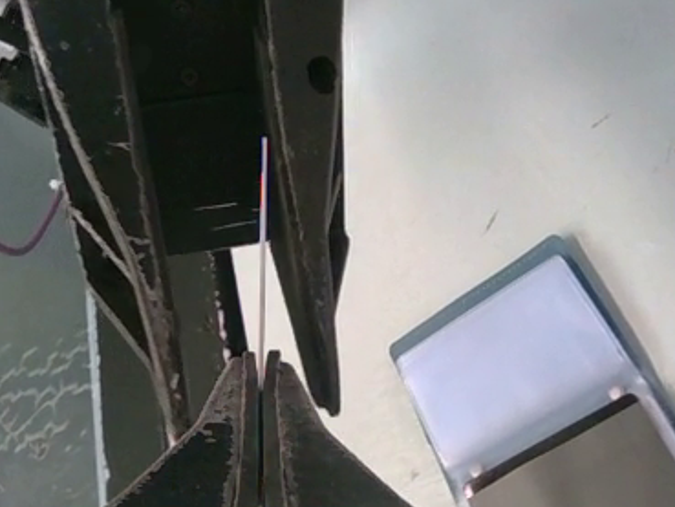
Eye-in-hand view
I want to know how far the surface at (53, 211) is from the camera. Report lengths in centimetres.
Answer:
approximately 67.4 centimetres
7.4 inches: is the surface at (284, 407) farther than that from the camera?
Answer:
no
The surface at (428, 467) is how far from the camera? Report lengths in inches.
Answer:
approximately 15.2 inches
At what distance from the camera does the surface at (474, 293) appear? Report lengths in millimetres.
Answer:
approximately 400 millimetres
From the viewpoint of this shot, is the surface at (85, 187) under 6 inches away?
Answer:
no
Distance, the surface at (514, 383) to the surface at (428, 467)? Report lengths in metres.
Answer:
approximately 0.061 metres
